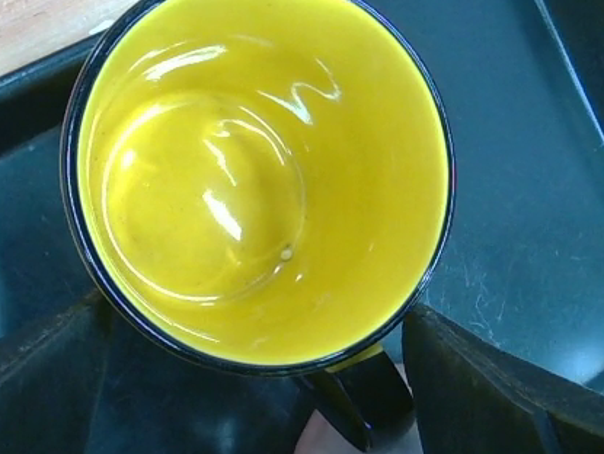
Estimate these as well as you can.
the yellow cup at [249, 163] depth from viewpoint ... 7.1 inches.
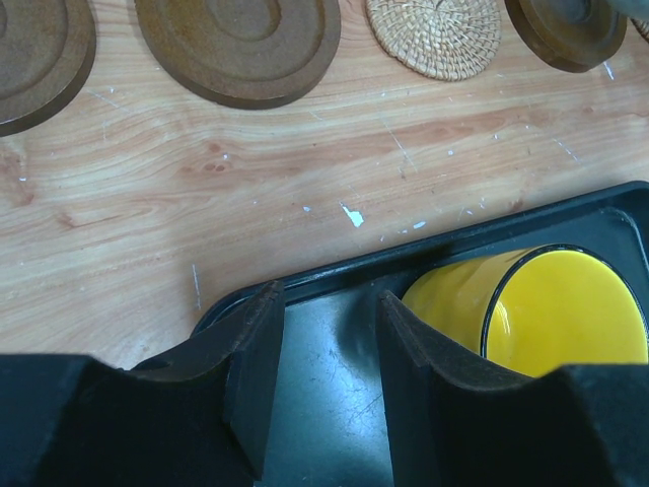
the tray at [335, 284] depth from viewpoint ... 8.3 inches.
